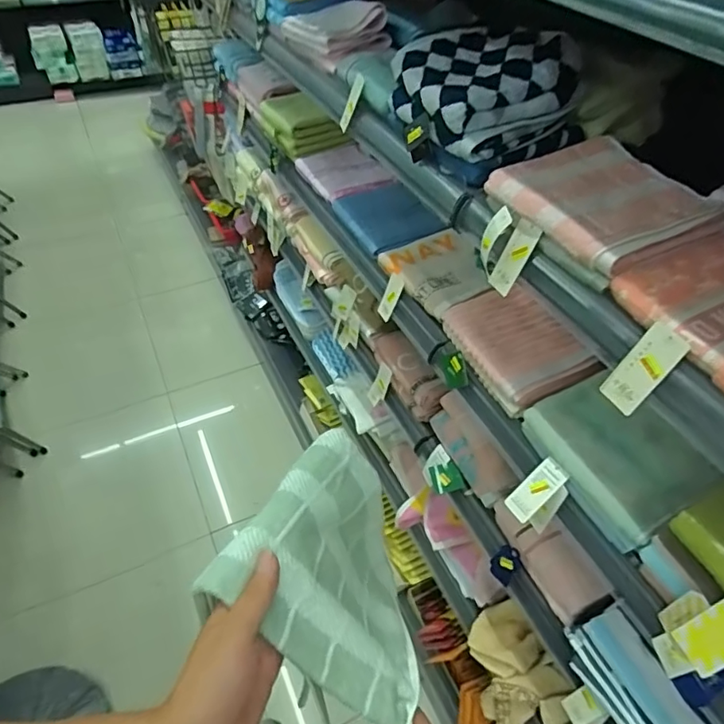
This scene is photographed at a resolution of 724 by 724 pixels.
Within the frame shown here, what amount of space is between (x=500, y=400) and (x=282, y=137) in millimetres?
770

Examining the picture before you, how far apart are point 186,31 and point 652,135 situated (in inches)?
68.43

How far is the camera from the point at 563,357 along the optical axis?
698 mm

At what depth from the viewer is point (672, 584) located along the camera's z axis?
516mm

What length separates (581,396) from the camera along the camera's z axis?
656mm

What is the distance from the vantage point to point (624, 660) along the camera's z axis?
2.123ft

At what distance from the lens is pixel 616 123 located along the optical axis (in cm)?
67.2

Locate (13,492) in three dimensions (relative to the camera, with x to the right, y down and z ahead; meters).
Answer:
(-1.170, 0.439, 1.764)

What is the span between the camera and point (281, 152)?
1.172 m

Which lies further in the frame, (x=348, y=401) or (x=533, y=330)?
(x=348, y=401)

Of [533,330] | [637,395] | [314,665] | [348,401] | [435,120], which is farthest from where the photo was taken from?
[348,401]

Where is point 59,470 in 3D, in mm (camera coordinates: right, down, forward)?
(-1053, 378, 1829)

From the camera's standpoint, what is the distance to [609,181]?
0.538 metres

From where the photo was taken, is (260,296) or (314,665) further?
(260,296)

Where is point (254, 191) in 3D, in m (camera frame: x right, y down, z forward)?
(-0.293, -0.464, 1.430)

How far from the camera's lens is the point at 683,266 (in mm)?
466

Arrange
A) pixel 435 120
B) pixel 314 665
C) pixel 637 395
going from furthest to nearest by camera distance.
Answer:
pixel 435 120
pixel 637 395
pixel 314 665

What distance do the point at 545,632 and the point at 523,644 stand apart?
0.834ft

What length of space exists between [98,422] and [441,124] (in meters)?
1.798

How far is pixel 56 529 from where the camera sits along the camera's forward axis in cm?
179.0

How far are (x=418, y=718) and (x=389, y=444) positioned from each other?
857mm

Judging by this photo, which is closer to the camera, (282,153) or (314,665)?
(314,665)

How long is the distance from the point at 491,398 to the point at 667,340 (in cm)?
30.8
